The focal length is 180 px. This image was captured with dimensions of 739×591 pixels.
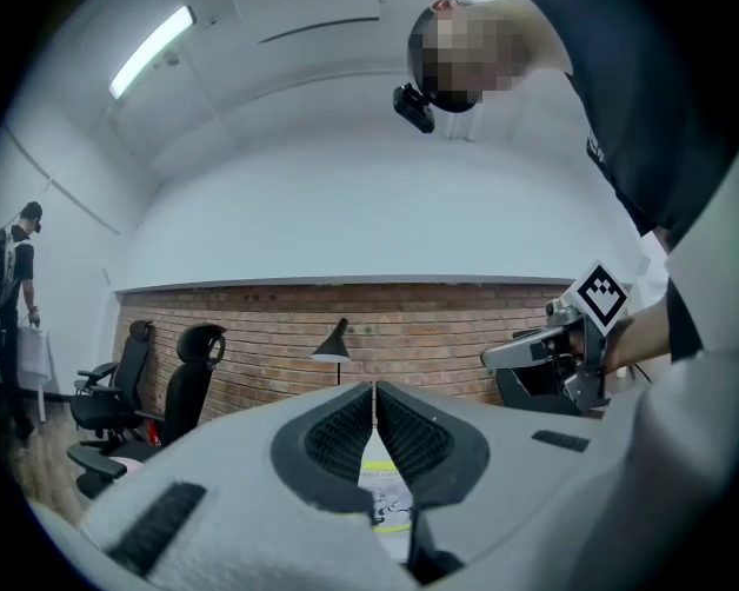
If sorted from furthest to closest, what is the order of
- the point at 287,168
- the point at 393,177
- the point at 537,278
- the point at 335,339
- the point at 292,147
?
the point at 292,147
the point at 287,168
the point at 393,177
the point at 537,278
the point at 335,339

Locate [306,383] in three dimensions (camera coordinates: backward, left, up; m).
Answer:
(-0.777, 0.303, -0.422)

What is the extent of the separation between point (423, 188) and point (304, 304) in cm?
97.1

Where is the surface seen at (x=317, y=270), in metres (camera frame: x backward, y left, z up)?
(-0.812, 0.247, 0.119)

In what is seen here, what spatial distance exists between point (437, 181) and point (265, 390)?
156.4 centimetres

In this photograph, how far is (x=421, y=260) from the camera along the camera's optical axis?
0.80m

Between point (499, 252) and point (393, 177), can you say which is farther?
point (393, 177)

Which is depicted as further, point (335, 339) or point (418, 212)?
point (418, 212)

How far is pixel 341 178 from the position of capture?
1.03 metres

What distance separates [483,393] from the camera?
0.71 meters

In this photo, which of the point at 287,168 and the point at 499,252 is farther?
the point at 287,168

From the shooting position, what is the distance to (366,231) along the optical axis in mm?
869

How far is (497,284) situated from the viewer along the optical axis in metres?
0.89

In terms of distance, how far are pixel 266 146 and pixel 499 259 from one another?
2.22 metres

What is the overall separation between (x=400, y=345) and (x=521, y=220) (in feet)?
3.56

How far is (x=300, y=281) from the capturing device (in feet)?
2.83

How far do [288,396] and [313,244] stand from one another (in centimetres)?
76.9

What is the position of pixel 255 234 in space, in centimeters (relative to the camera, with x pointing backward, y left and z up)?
(-91.5, 67.1, 35.8)

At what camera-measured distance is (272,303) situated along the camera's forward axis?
3.033 ft

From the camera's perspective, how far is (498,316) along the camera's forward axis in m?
0.83

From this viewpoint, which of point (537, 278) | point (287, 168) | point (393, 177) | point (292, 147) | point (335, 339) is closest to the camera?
point (335, 339)

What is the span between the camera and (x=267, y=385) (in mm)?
777

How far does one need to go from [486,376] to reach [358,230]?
98.2 centimetres
